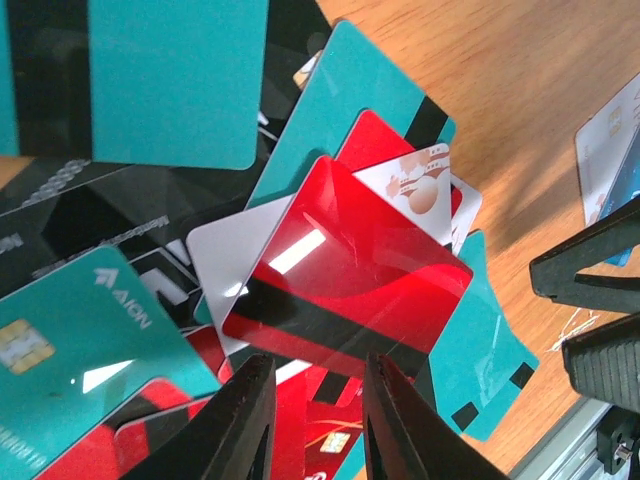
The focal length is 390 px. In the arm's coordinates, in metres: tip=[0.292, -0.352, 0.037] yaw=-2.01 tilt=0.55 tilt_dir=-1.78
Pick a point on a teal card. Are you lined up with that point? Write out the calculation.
Teal card: pixel (87, 335)
Going straight down, the gripper lands at: (280, 332)
Gap right in the image ≈ -0.048 m
Gap up in the image ≈ 0.013 m
Image right, in the arm's axes = (cos(yaw), sin(yaw)) = (cos(-2.01), sin(-2.01)) = (-0.425, -0.905)
Image up, in the arm's axes = (-sin(yaw), cos(yaw)) = (0.905, -0.425)
Move = gap right × image right + gap up × image up = -0.048 × (-0.425, -0.905) + 0.013 × (0.905, -0.425) = (0.032, 0.038) m
New position = tip + move = (0.292, -0.352) + (0.032, 0.038) = (0.324, -0.314) m
Distance to move = √(0.032² + 0.038²) = 0.050 m
Lined up (within 0.02 m)? 0.050 ≥ 0.02, so no
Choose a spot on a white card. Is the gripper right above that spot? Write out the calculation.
White card: pixel (414, 180)
Going straight down, the gripper lands at: (280, 332)
Gap right in the image ≈ 0.047 m
Gap up in the image ≈ 0.040 m
Image right, in the arm's axes = (cos(yaw), sin(yaw)) = (cos(-2.01), sin(-2.01)) = (-0.425, -0.905)
Image up, in the arm's axes = (-sin(yaw), cos(yaw)) = (0.905, -0.425)
Move = gap right × image right + gap up × image up = 0.047 × (-0.425, -0.905) + 0.040 × (0.905, -0.425) = (0.016, -0.060) m
New position = tip + move = (0.292, -0.352) + (0.016, -0.060) = (0.308, -0.412) m
Distance to move = √(0.016² + (-0.060)²) = 0.062 m
Lined up (within 0.02 m)? 0.062 ≥ 0.02, so no
